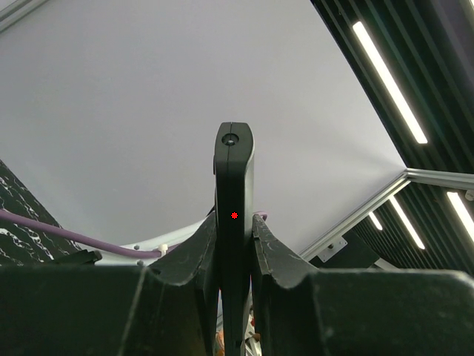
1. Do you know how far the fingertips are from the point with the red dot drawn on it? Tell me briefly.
Estimated at 0.054 m.
